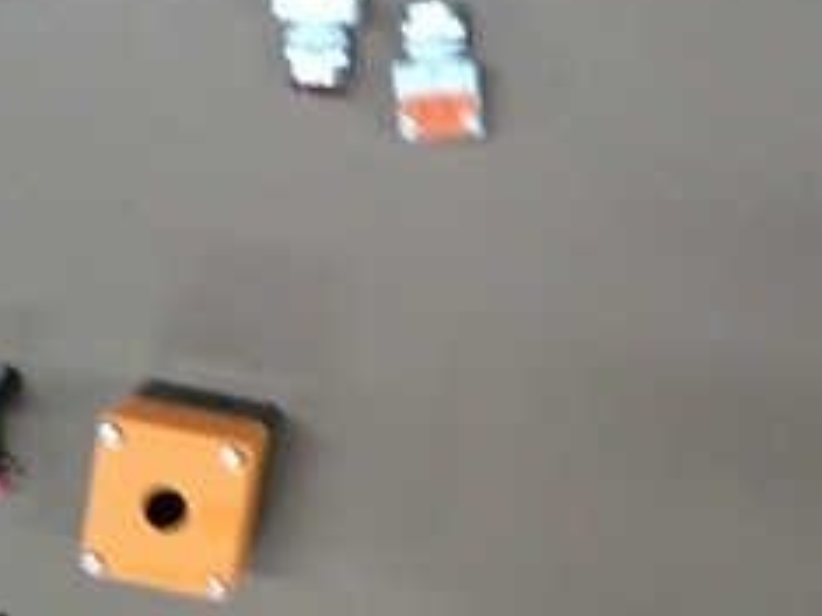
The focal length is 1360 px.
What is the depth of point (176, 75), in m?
0.655
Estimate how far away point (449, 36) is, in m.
0.622
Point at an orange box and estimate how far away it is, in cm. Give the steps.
Location: (180, 470)
Edge pixels: (93, 472), (257, 506)
Span in the image = √((257 - 93)² + (506 - 472)²) = 167 px
True span ≈ 7.7 cm
Distance = focal length × true span / span in the image = 1360 × 7.7 / 167 = 62.7 cm
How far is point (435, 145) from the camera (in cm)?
65.3
